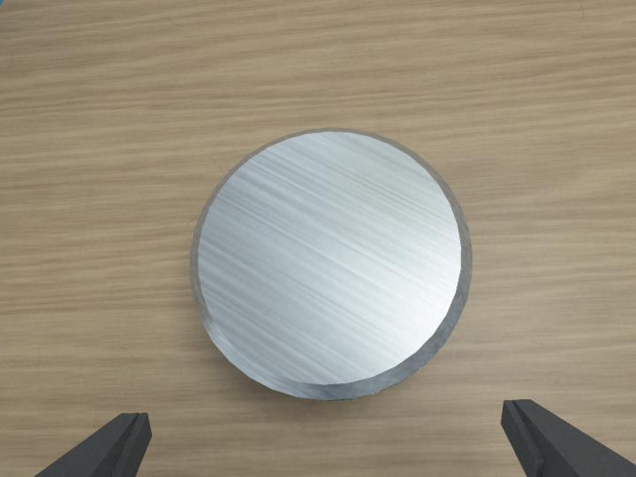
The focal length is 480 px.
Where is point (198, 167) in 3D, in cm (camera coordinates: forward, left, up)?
(19.4, 4.8, 2.9)

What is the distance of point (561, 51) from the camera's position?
0.641 feet

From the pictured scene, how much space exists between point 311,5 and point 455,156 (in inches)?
3.76

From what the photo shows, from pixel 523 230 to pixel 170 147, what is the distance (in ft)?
0.462

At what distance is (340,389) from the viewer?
13.0 cm

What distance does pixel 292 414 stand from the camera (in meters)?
0.161

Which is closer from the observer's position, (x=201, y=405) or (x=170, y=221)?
(x=201, y=405)

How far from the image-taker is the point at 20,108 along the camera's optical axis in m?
0.212

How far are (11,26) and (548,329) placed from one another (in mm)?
265

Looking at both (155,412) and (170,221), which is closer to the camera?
(155,412)

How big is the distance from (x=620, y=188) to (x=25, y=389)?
225 mm

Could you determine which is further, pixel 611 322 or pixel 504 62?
pixel 504 62

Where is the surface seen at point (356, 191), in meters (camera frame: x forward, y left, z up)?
(0.146, -0.012, 0.014)

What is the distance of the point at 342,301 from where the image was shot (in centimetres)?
13.6

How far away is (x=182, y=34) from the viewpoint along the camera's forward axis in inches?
8.52

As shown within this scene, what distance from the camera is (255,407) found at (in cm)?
16.3

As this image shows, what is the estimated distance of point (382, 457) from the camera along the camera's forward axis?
155 millimetres
